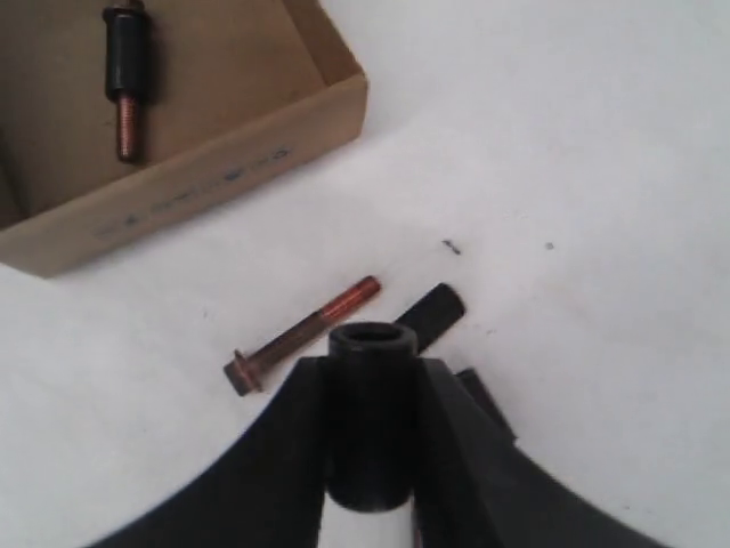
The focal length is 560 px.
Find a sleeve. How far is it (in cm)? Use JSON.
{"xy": [371, 457], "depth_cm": 10.5}
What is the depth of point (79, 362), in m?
0.241
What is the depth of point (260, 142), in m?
0.234
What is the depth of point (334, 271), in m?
0.269
